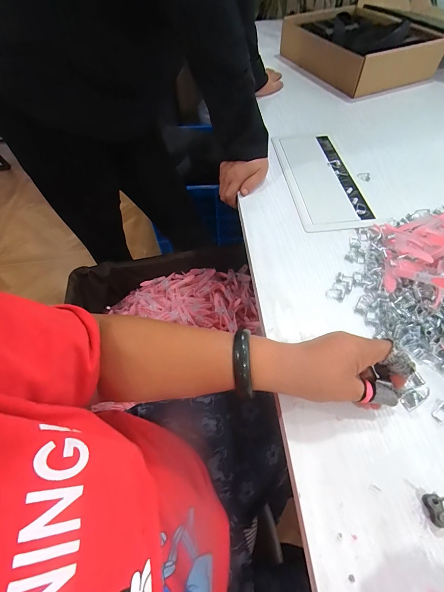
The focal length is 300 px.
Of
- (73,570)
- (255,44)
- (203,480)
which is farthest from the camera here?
(255,44)

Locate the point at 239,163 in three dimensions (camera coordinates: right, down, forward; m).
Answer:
(0.032, -0.234, 0.530)

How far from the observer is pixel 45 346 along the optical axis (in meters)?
0.225

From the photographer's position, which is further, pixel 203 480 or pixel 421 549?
pixel 203 480

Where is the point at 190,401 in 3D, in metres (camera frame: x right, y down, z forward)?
(-0.051, 0.169, 0.483)

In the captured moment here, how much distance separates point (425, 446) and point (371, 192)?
404 millimetres

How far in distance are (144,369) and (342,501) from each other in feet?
0.712

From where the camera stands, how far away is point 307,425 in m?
0.308

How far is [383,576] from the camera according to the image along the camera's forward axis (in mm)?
239

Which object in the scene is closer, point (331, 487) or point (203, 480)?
point (331, 487)

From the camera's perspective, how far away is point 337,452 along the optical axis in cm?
29.1

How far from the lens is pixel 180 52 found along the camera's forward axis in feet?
1.601

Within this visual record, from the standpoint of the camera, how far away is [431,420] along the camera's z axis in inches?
12.03

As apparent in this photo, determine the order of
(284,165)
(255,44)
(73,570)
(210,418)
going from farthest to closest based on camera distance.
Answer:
(255,44) > (284,165) > (210,418) > (73,570)

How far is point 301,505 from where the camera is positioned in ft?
0.886

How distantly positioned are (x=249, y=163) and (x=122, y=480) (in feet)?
1.597

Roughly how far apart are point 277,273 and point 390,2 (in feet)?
3.526

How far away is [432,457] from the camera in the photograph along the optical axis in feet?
0.943

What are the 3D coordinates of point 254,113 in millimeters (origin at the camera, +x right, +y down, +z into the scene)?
(53, -300, 494)

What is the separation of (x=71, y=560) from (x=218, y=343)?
184mm

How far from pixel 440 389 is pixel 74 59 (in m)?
0.546

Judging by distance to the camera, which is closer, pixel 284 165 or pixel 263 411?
pixel 263 411

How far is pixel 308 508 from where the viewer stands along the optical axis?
10.54 inches
